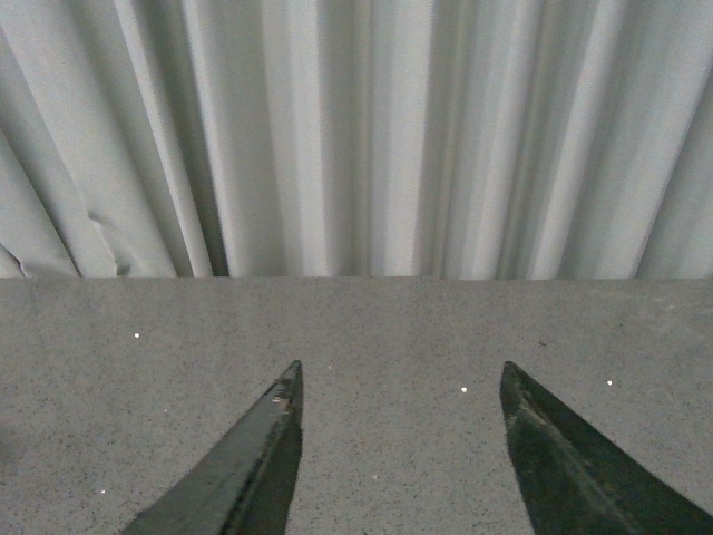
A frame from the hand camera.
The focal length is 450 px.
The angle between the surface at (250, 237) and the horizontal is 86 deg.
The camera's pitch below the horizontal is 30 deg.
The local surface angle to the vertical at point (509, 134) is 3 deg.
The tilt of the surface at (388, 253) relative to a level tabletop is 88 deg.
